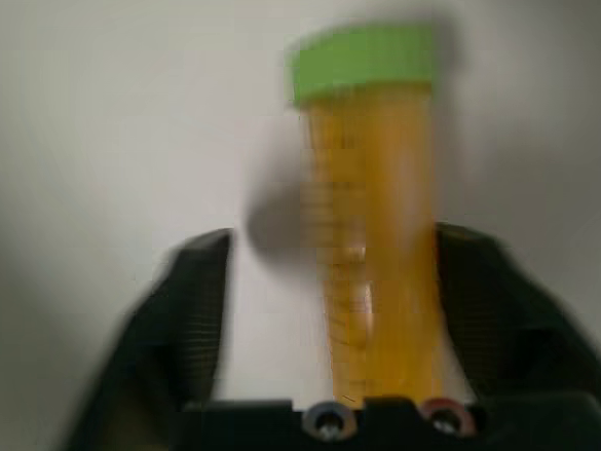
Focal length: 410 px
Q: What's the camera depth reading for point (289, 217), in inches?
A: 4.5 in
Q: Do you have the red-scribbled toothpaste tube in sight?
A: No
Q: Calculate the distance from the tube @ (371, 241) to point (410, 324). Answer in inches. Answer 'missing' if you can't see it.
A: 0.8 in
